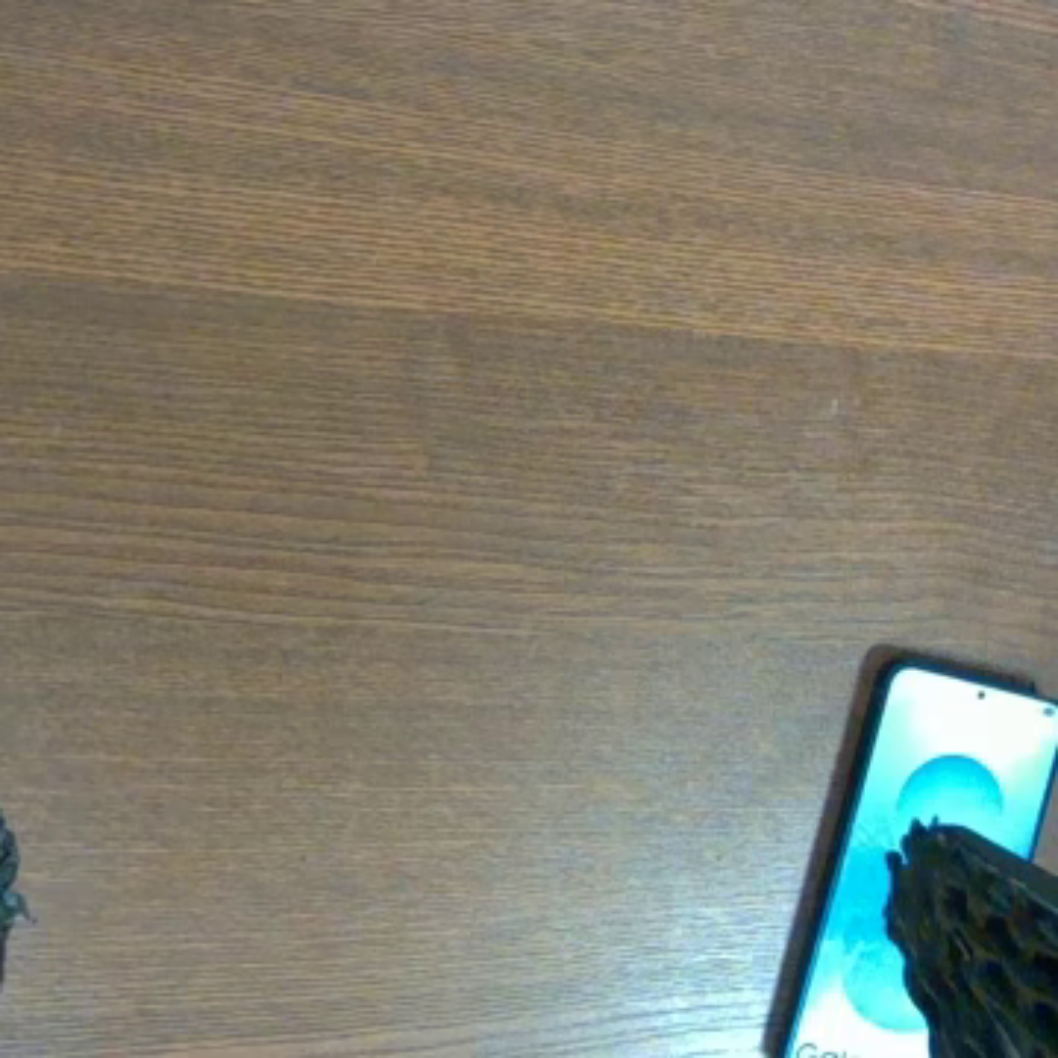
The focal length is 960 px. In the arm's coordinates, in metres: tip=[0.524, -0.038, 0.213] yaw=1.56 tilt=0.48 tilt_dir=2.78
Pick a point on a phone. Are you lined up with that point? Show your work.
Phone: pixel (962, 733)
Going straight down, the gripper lands at: (347, 629)
Gap right in the image ≈ 0.220 m
Gap up in the image ≈ -0.038 m
Image right, in the arm's axes = (cos(yaw), sin(yaw)) = (cos(1.56), sin(1.56)) = (0.011, 1.000)
Image up, in the arm's axes = (-sin(yaw), cos(yaw)) = (-1.000, 0.011)
Move = gap right × image right + gap up × image up = 0.220 × (0.011, 1.000) + (-0.038) × (-1.000, 0.011) = (0.040, 0.220) m
New position = tip + move = (0.524, -0.038) + (0.040, 0.220) = (0.564, 0.182) m
Distance to move = √(0.040² + 0.220²) = 0.224 m
Lined up (within 0.02 m)? 0.224 ≥ 0.02, so no
